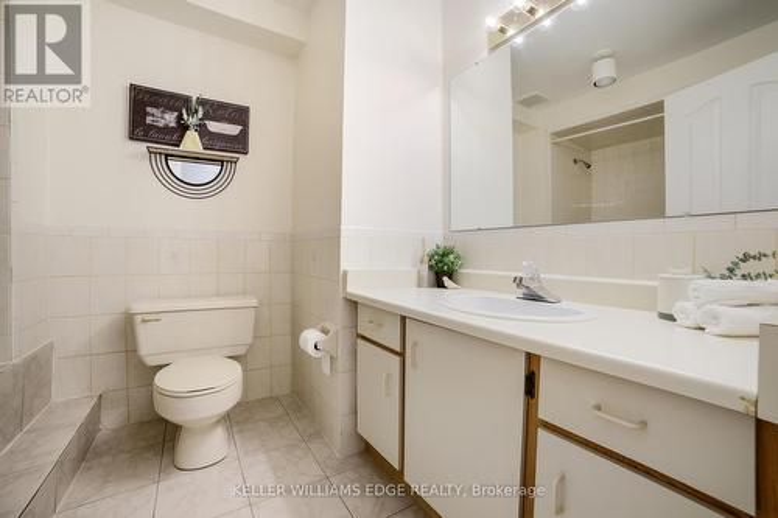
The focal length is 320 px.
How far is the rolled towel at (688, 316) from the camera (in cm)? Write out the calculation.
Edge pixels: (672, 314), (700, 314)
Real span: about 6.9 cm
Apparent span = 700 - 672 = 28 px
Distance from the camera = focal length * real span / apparent span = 320 * 6.9 / 28 = 78.9 cm
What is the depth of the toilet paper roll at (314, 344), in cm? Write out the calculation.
Edge pixels: (313, 328), (313, 357)
Real span: about 14.0 cm
Apparent span = 357 - 328 = 29 px
Distance from the camera = focal length * real span / apparent span = 320 * 14.0 / 29 = 154.5 cm
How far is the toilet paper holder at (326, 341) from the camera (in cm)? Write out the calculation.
Edge pixels: (327, 322), (326, 355)
Real span: about 15.6 cm
Apparent span = sqrt((327 - 326)^2 + (355 - 322)^2) = 33 px
Distance from the camera = focal length * real span / apparent span = 320 * 15.6 / 33 = 151.3 cm
